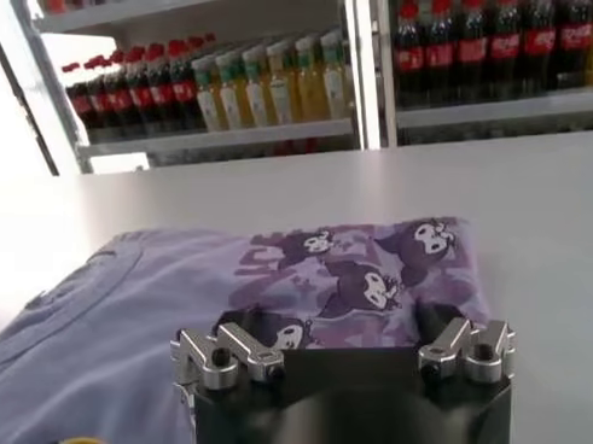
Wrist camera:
Along the camera's viewing axis, pixel (x=174, y=68) is 1.113 metres out.
The camera is separated from pixel (x=523, y=281) by 0.242 metres.
Along the camera's viewing axis, pixel (x=257, y=93) is 1.071 metres out.
The distance of pixel (x=260, y=211) from pixel (x=172, y=51) is about 0.913 metres.
Along the camera's viewing axis, pixel (x=7, y=134) is 2.279 metres out.
Pixel (x=260, y=211) has a depth from the camera of 0.413 metres.
Of pixel (x=362, y=116) and pixel (x=172, y=51), the one nearer the lens is pixel (x=362, y=116).
